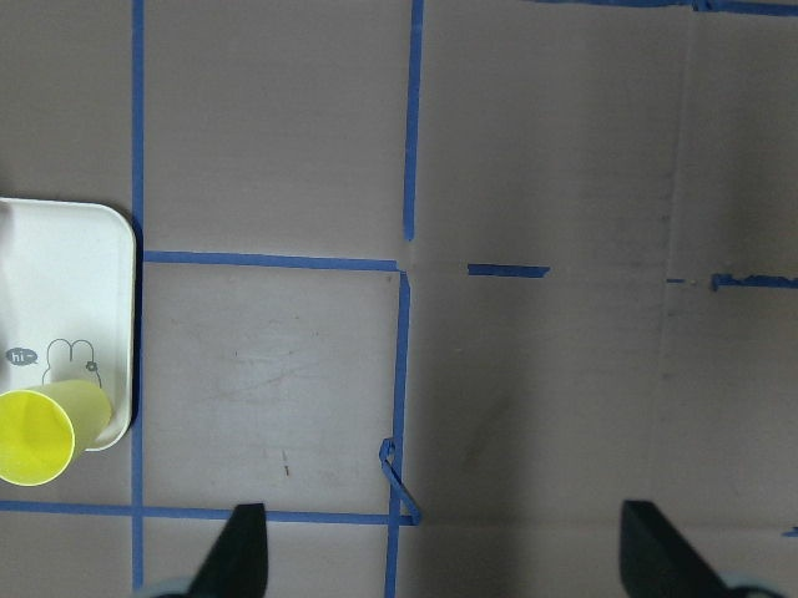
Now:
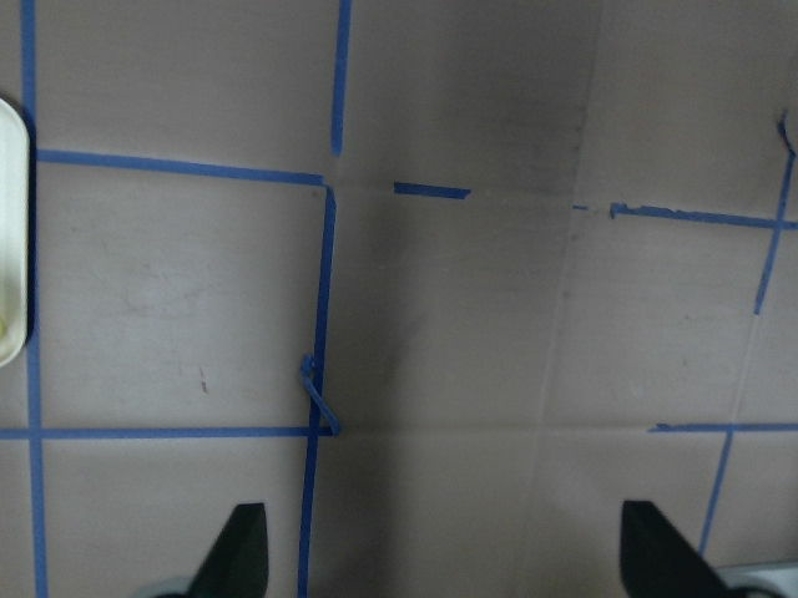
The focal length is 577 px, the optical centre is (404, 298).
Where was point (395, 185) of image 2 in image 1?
[469, 266]
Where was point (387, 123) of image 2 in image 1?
[458, 207]
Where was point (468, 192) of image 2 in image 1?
[546, 270]
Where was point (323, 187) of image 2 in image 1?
[397, 272]
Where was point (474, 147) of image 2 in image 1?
[551, 224]
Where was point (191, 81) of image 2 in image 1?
[273, 183]
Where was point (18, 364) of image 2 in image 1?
[124, 445]
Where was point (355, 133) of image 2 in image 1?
[427, 219]
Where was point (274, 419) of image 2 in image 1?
[354, 505]
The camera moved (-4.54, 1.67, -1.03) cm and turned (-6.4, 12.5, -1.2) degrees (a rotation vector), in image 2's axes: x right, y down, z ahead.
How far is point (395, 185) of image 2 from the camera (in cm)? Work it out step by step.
Match in image 1: (469, 266)
Lens distortion: small
Without the rotation = (469, 266) rotated by (6.4, -12.5, 1.2) degrees = (344, 201)
Parallax in x = 344 - 395 = -51 px
Pixels from centre = 344 - 404 = -60 px
Depth = (focal length * move right - pixels from centre * move ahead) / parallax = (577 * (-4.54) - (-60) * (-1.03)) / (-51) = (-2619.58 - 61.8) / (-51) = -2681.38 / (-51) = 52.6 cm
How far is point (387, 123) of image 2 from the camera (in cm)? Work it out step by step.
Match in image 1: (458, 207)
Lens distortion: small
Without the rotation = (458, 207) rotated by (6.4, -12.5, 1.2) degrees = (334, 139)
Parallax in x = 334 - 387 = -53 px
Pixels from centre = 334 - 404 = -70 px
Depth = (focal length * move right - pixels from centre * move ahead) / parallax = (577 * (-4.54) - (-70) * (-1.03)) / (-53) = (-2619.58 - 72.1) / (-53) = -2691.68 / (-53) = 50.8 cm
